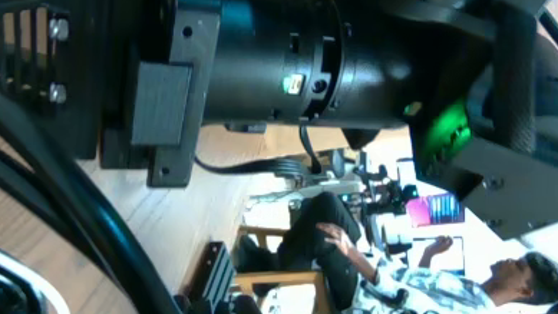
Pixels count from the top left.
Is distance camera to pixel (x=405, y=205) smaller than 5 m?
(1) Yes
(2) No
(1)
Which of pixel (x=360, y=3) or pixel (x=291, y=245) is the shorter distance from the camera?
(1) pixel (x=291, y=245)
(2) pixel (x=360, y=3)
(2)
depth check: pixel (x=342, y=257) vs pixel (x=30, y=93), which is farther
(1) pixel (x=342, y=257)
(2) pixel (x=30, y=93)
(1)
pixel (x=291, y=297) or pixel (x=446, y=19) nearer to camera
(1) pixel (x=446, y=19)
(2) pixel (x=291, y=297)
(1)
